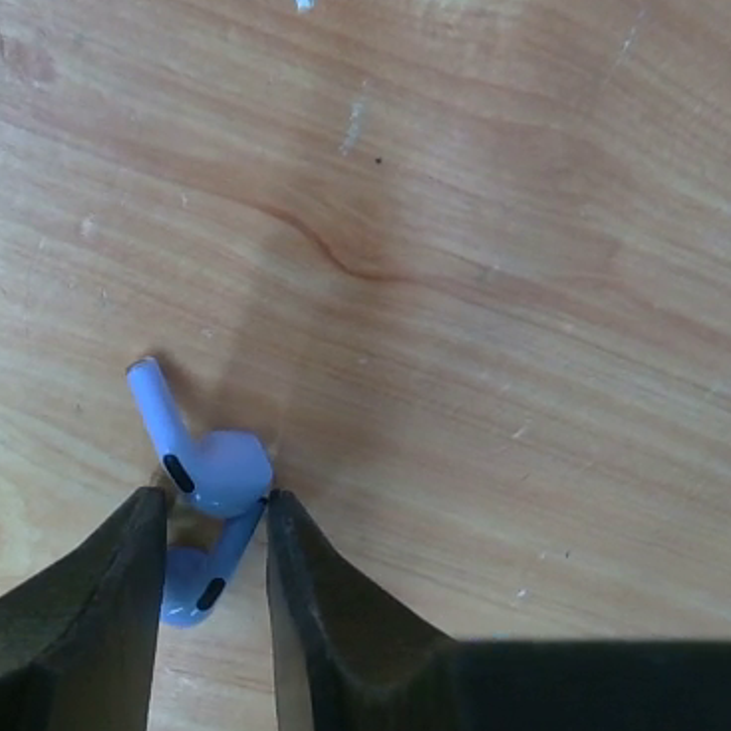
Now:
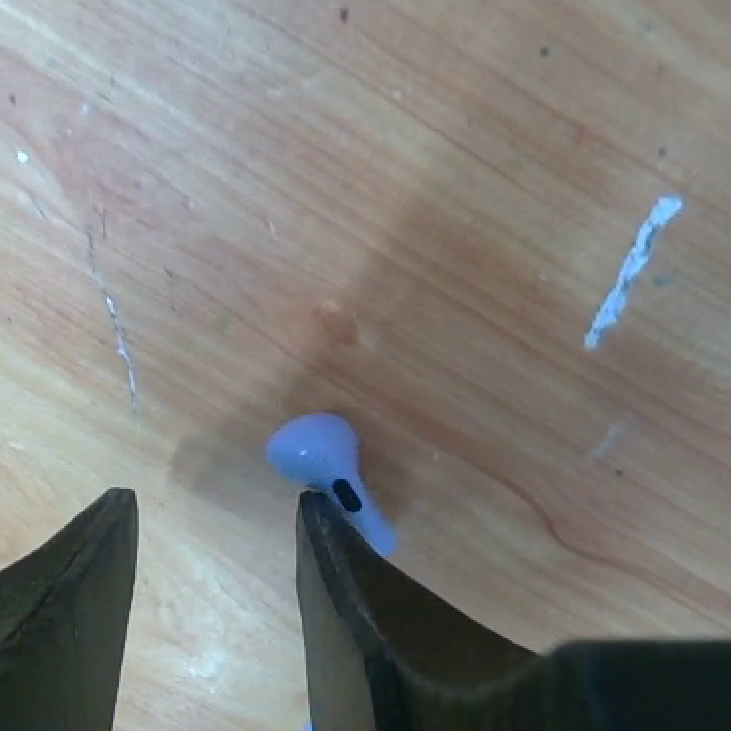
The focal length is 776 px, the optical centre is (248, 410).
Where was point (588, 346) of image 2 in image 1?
[302, 7]
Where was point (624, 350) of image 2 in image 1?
[341, 3]
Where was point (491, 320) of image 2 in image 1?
[191, 3]
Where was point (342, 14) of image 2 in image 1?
out of view
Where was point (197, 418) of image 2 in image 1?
out of view
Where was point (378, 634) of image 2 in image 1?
on the gripper
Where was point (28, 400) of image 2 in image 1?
out of view
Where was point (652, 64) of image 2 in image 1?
out of view
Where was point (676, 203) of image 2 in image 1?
out of view
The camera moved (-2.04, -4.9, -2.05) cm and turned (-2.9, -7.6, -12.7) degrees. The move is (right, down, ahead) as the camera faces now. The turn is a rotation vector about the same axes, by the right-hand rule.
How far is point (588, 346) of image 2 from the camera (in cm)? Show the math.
Same point in image 1: (302, 7)
Lens distortion: small
With the camera's turn undone = (302, 7) rotated by (2.9, 7.6, 12.7) degrees = (507, -21)
Disparity in y = -21 - 346 = -367 px
Pixels from centre = -21 - 410 = -431 px
Depth = (focal length * move down - pixels from centre * move ahead) / disparity = (776 * (-4.9) - (-431) * (-2.05)) / (-367) = (-3802.4 - 883.55) / (-367) = -4685.95 / (-367) = 12.8 cm
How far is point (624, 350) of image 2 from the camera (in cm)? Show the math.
Same point in image 1: (341, 3)
Lens distortion: small
With the camera's turn undone = (341, 3) rotated by (2.9, 7.6, 12.7) degrees = (550, -19)
Disparity in y = -19 - 350 = -369 px
Pixels from centre = -19 - 410 = -429 px
Depth = (focal length * move down - pixels from centre * move ahead) / disparity = (776 * (-4.9) - (-429) * (-2.05)) / (-369) = (-3802.4 - 879.45) / (-369) = -4681.85 / (-369) = 12.7 cm
